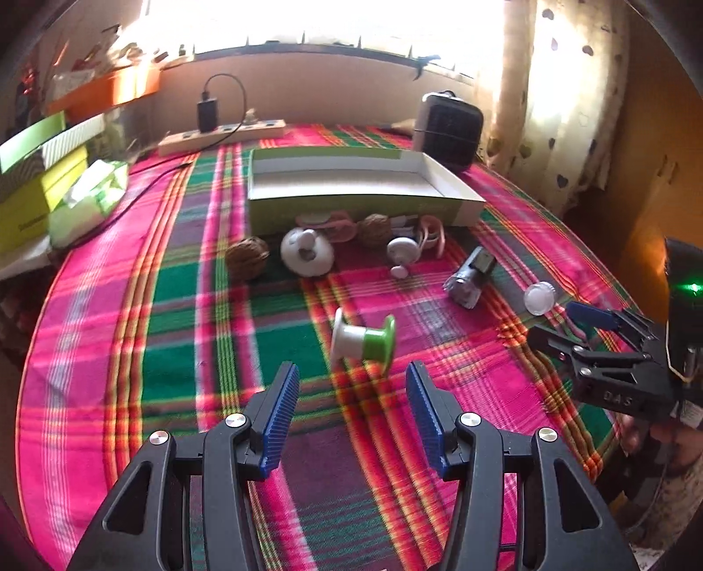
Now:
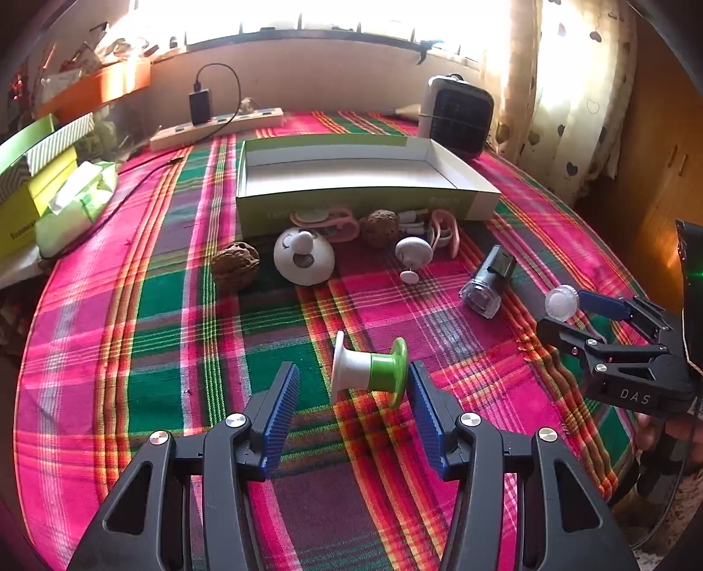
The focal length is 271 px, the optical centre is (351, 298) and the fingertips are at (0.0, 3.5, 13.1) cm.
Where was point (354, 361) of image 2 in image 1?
[350, 334]
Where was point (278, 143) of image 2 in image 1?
[283, 153]
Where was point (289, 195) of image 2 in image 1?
[294, 199]
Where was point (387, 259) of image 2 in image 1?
[380, 257]
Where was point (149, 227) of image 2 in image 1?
[162, 224]
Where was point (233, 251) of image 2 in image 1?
[246, 244]
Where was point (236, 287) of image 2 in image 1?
[247, 277]
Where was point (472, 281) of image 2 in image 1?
[454, 275]
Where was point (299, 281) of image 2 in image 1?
[303, 272]
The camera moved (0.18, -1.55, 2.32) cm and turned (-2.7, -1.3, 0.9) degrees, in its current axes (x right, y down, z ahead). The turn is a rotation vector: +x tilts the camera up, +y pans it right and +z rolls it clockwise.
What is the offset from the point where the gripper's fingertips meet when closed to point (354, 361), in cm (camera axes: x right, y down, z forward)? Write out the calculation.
In image 1: (350, 334)
Lens distortion: small
With the camera's turn undone = (350, 334) rotated by (2.7, 1.3, -0.9) degrees = (357, 321)
Parallax in y = 321 - 361 = -40 px
Pixels from centre = 321 - 298 = 23 px
Depth = (focal length * move down - pixels from centre * move ahead) / parallax = (271 * (-1.55) - 23 * 2.32) / (-40) = (-420.05 - 53.36) / (-40) = -473.41 / (-40) = 11.8 cm
Right of the camera = (x - centre x) * depth / focal length = (354 - 351) * 11.8 / 271 = 0.1 cm
Down from the camera = (y - centre y) * depth / focal length = (361 - 298) * 11.8 / 271 = 2.7 cm
Offset = (right, down, depth) - fingertips = (0.1, 2.7, 11.8) - (0.0, 3.5, 13.1) = (0.1, -0.8, -1.3) cm
Would the fingertips close on that exact spot? yes
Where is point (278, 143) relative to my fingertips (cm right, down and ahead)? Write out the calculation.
In image 1: (283, 153)
Lens distortion: too large to triangulate
Depth: about 26.2 cm
Right of the camera: about -8.2 cm
Down from the camera: about -17.5 cm
Offset = (right, down, depth) - fingertips = (-8.2, -17.5, 26.2) - (0.0, 3.5, 13.1) = (-8.2, -21.0, 13.1) cm
Would the fingertips close on that exact spot? no
